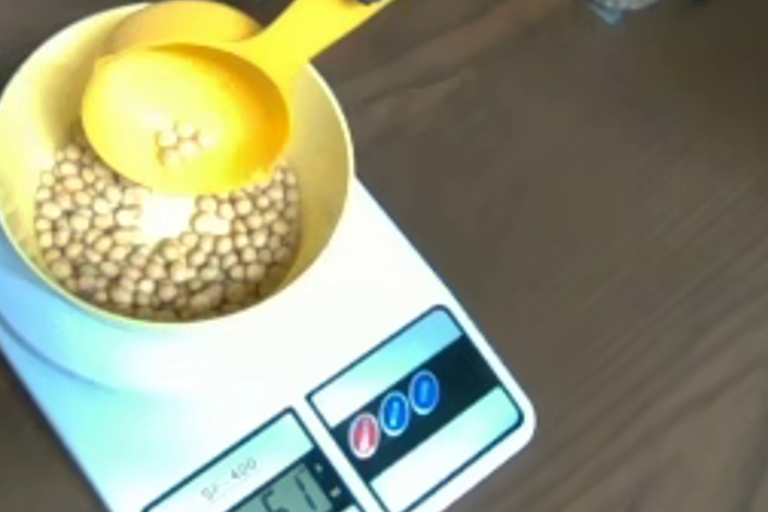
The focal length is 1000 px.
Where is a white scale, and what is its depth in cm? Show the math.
Position in the image: (278, 434)
Endpoints: (65, 444), (385, 214)
Span in the image = sqrt((385 - 65)**2 + (444 - 214)**2) = 394 px
Physical span ~ 15.1 cm
Depth = focal length * physical span / span in the image = 1000 * 15.1 / 394 = 38.3 cm
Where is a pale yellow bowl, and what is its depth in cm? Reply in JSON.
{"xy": [35, 126], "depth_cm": 33.9}
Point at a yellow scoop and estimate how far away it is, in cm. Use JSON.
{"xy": [190, 92], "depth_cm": 30.1}
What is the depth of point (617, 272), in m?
0.421
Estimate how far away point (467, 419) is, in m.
0.369
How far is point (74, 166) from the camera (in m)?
0.353
